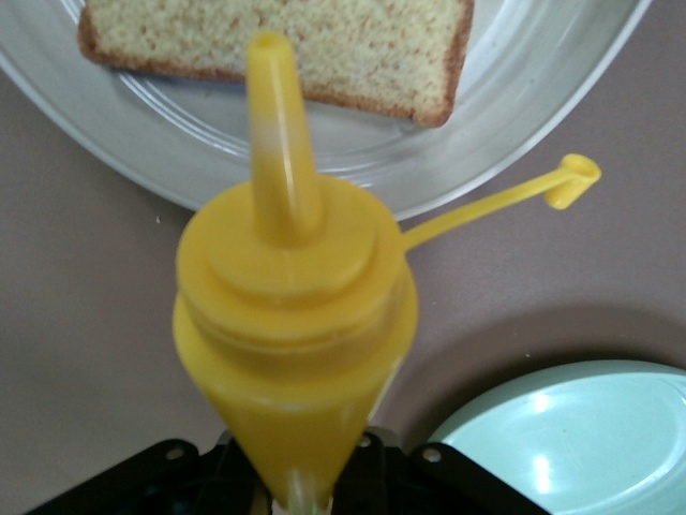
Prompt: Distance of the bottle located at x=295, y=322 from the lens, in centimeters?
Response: The camera is 9.5cm from the bottle located at x=295, y=322.

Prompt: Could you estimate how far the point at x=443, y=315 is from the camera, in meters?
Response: Roughly 0.203m.

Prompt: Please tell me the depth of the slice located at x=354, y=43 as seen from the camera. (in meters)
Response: Around 0.122m.

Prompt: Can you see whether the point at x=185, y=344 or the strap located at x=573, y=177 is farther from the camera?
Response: The strap located at x=573, y=177 is farther.

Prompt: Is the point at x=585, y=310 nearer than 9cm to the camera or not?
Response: no

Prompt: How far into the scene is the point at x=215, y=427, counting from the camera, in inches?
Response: Approximately 9.8in.

